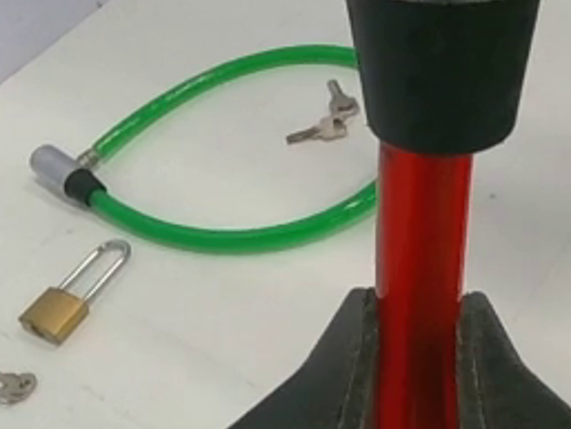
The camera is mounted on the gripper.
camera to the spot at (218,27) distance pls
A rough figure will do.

690mm

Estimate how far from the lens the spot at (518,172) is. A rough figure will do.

509mm

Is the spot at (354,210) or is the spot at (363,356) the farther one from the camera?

the spot at (354,210)

